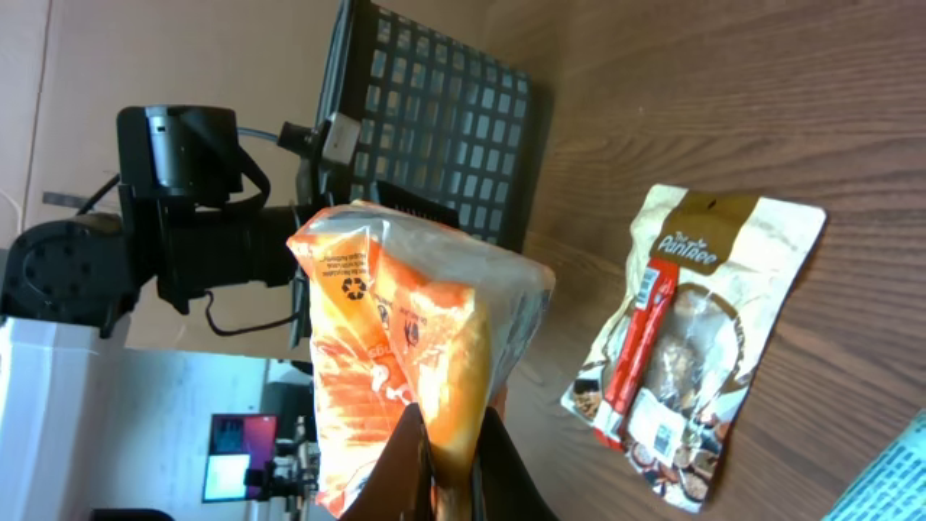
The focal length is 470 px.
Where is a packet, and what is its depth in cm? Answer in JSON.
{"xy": [657, 390], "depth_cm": 35.6}
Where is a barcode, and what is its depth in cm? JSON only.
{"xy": [651, 274], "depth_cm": 37.2}
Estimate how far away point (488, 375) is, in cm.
7.8
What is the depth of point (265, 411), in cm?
327.6
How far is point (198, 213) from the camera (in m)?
0.328
